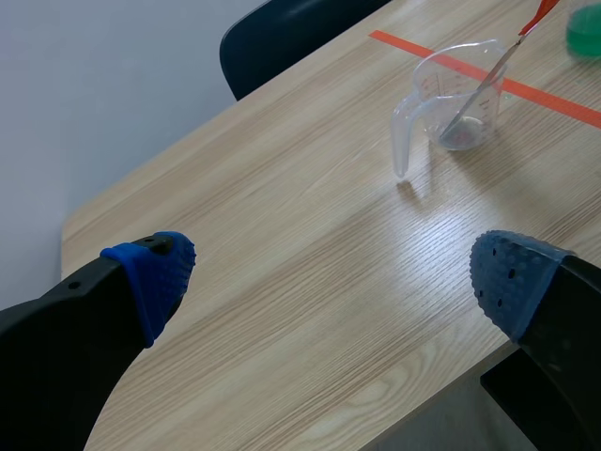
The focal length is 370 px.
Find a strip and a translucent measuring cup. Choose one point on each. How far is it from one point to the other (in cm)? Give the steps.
Strip: at (575, 110), depth: about 39.3 cm
Translucent measuring cup: at (447, 77), depth: about 41.6 cm
Gap across the image: about 13.7 cm
Depth gap = 41.6 - 39.3 = 2.3 cm
Total distance = sqrt(gap across the image^2 + depth gap^2) = sqrt(13.7^2 + 2.3^2) = 13.9 cm
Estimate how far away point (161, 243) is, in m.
0.100
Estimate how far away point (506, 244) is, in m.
0.091
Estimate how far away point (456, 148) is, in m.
0.417
